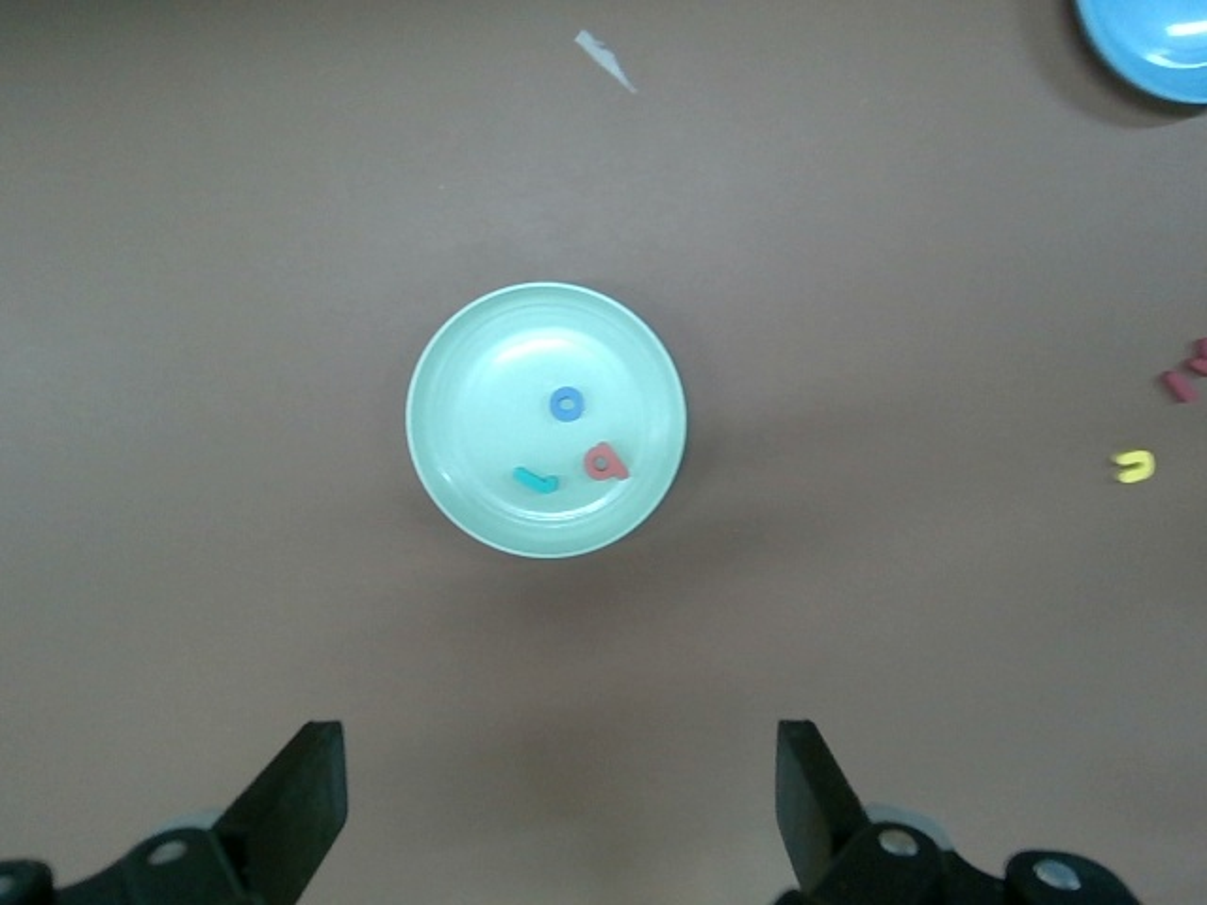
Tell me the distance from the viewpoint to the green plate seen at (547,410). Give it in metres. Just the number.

0.537

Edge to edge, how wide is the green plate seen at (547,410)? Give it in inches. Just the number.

7.7

